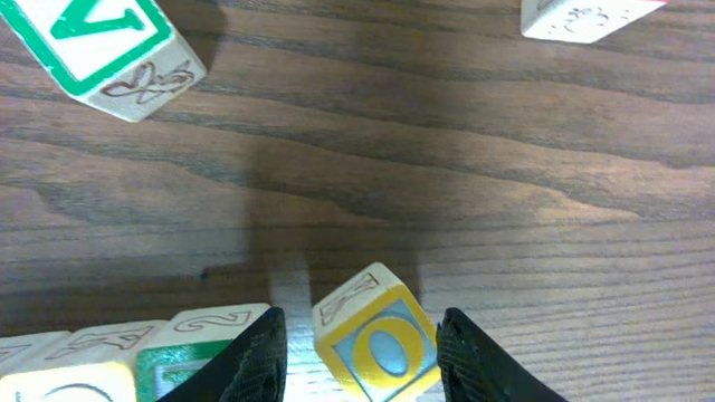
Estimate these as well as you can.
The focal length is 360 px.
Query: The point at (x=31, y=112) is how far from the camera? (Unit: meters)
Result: Depth: 0.110 meters.
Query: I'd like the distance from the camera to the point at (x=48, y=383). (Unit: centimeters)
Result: The camera is 8.5 centimeters from the point at (x=48, y=383).
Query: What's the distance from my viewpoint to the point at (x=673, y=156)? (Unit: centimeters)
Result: Roughly 14.4 centimeters from the viewpoint.
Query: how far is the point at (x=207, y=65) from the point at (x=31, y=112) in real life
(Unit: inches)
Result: About 2.1 inches apart.
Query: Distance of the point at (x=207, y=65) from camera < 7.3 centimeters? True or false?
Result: False.
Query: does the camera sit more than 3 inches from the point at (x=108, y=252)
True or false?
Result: True.
